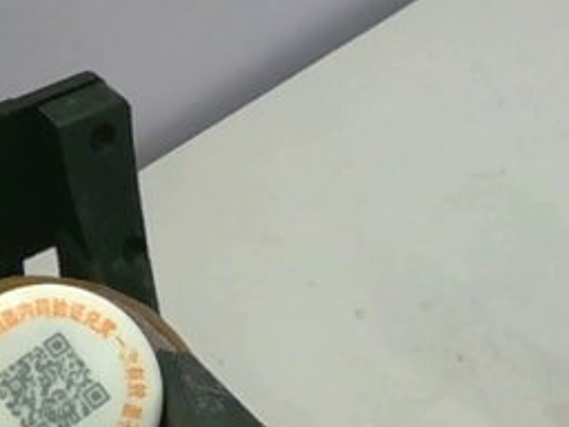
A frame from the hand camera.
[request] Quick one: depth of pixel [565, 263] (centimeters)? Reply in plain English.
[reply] 67.9 centimeters or so.
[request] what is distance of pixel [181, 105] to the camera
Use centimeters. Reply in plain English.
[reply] The depth is 79.4 centimeters.
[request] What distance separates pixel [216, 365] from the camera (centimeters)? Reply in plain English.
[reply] It's about 66.3 centimeters away.
